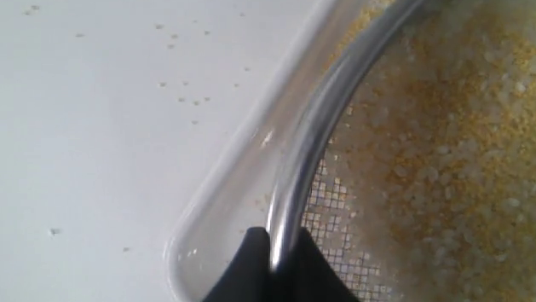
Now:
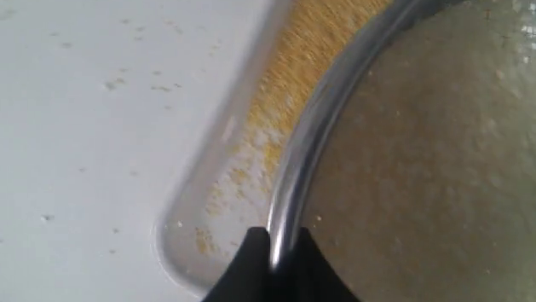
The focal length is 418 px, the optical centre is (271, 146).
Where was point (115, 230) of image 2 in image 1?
[127, 250]
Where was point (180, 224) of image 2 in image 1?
[195, 252]
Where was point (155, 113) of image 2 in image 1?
[181, 126]
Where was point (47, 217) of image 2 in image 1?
[53, 231]
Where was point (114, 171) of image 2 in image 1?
[131, 186]
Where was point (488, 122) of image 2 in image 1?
out of view
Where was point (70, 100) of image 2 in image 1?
[89, 104]
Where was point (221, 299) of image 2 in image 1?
on the gripper
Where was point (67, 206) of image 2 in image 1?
[77, 220]
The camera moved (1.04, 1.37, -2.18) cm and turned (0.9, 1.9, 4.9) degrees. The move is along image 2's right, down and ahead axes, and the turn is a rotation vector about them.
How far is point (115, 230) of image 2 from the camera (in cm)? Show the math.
Match in image 1: (127, 250)
Lens distortion: small
Corrected for the turn = (127, 250) rotated by (-0.9, -1.9, -4.9) degrees = (121, 271)
Disparity in y = 271 - 230 = 41 px
Pixels from centre = 271 - 146 = 125 px
Depth = (focal length × move down - pixels from centre × move ahead) / disparity = (418 × 1.37 - 125 × (-2.18)) / 41 = (572.66 - (-272.5)) / 41 = 845.16 / 41 = 20.6 cm
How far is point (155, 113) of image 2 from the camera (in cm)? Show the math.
Match in image 1: (181, 126)
Lens distortion: small
Corrected for the turn = (181, 126) rotated by (-0.9, -1.9, -4.9) degrees = (165, 141)
Disparity in y = 141 - 113 = 28 px
Pixels from centre = 141 - 146 = -5 px
Depth = (focal length × move down - pixels from centre × move ahead) / disparity = (418 × 1.37 - (-5) × (-2.18)) / 28 = (572.66 - 10.9) / 28 = 561.76 / 28 = 20.1 cm
